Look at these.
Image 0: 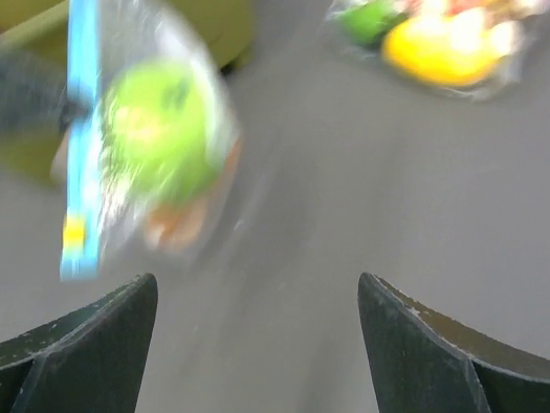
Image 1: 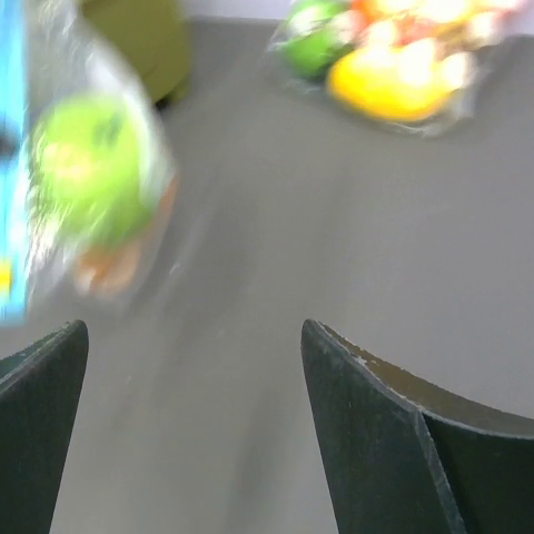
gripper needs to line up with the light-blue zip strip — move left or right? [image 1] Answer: left
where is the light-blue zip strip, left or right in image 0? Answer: left
